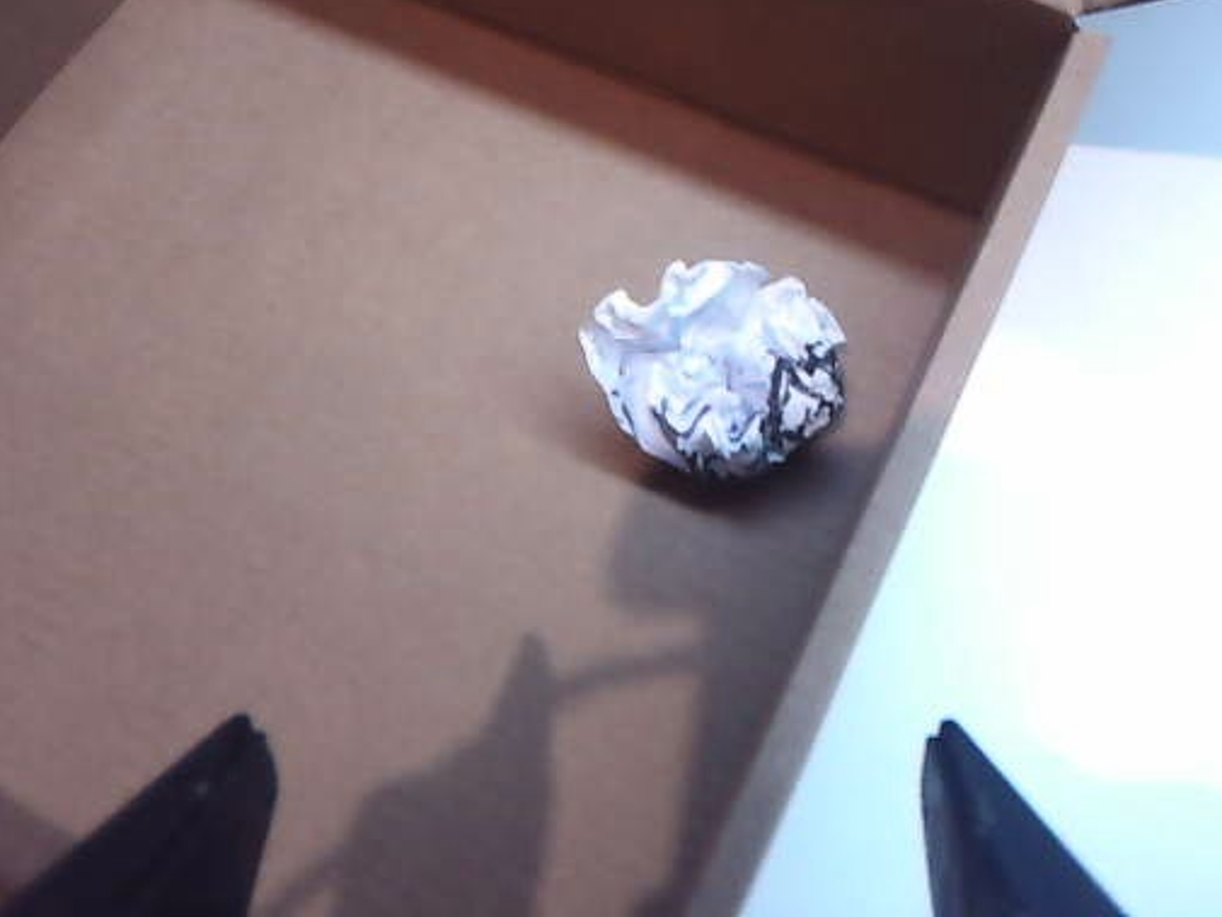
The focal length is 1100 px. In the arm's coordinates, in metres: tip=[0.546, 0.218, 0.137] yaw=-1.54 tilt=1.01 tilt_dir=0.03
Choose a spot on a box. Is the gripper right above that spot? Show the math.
Box: pixel (335, 64)
Going straight down, the gripper lands at: (649, 818)
Error right in the picture ≈ -0.075 m
Error up in the picture ≈ 0.147 m
Picture right, in the arm's axes = (cos(yaw), sin(yaw)) = (cos(-1.54), sin(-1.54)) = (0.031, -1.000)
Picture up, in the arm's axes = (-sin(yaw), cos(yaw)) = (1.000, 0.031)
Move = error right · picture right + error up · picture up = -0.075 · (0.031, -1.000) + 0.147 · (1.000, 0.031) = (0.145, 0.080) m
Target = tip + move = (0.546, 0.218) + (0.145, 0.080) = (0.691, 0.298) m
Length of the move = √(0.145² + 0.080²) = 0.166 m
Lined up (within 0.02 m)? 0.166 ≥ 0.02, so no
